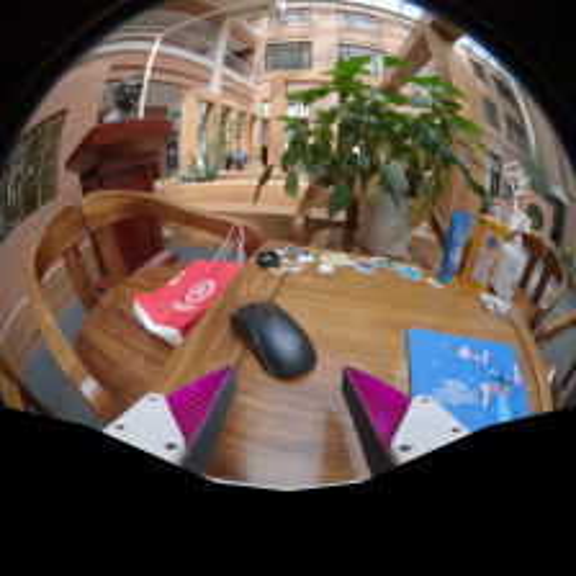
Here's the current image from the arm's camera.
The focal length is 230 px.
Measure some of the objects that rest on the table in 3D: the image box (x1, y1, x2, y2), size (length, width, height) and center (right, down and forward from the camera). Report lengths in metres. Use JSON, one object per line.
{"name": "black computer mouse", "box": [229, 301, 316, 381], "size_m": [0.108, 0.053, 0.034], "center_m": [-0.018, 0.058, 0.251]}

